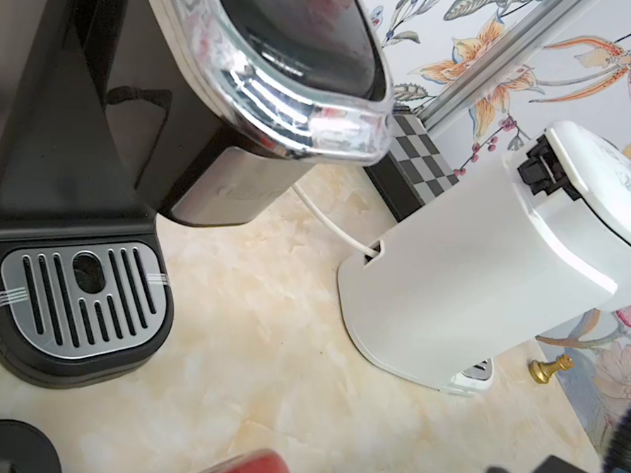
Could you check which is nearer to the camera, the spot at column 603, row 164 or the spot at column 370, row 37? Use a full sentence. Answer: The nearer to the camera, of the spot at column 603, row 164 and the spot at column 370, row 37, is the spot at column 370, row 37.
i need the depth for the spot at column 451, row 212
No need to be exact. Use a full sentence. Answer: In camera coordinates, the spot at column 451, row 212 has a depth of 414 millimetres.
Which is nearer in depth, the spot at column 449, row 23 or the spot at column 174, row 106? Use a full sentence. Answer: In the depth comparison of the spot at column 449, row 23 and the spot at column 174, row 106, the closer one is the spot at column 174, row 106.
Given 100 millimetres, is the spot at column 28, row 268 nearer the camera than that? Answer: Nope
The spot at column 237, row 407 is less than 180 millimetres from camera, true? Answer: Nope
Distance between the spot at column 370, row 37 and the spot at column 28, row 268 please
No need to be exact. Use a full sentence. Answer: Measured in 3D, the distance from the spot at column 370, row 37 to the spot at column 28, row 268 is 222 millimetres.
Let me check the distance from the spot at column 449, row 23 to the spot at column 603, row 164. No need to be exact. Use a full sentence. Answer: From the spot at column 449, row 23 to the spot at column 603, row 164 it is 490 millimetres.
